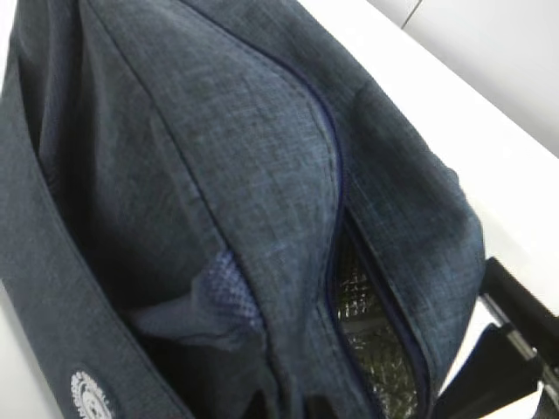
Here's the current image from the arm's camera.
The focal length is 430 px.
### please estimate depth for the surface at column 516, row 15
1) 54.9 cm
2) 147.2 cm
3) 241.0 cm
4) 89.9 cm
1

### In terms of depth, which comes first from the camera: the surface at column 543, row 74 or the surface at column 544, row 269?
1) the surface at column 544, row 269
2) the surface at column 543, row 74
1

### What's the range from the camera to the surface at column 519, row 204?
1) 49.5 cm
2) 92.2 cm
3) 171.7 cm
4) 26.6 cm
1

### How much is the distance from the surface at column 516, row 15 to the surface at column 441, row 141?
1) 10.2 cm
2) 20.1 cm
2

### The surface at column 495, row 212 is how far from the camera?
1) 82.1 cm
2) 47.8 cm
2

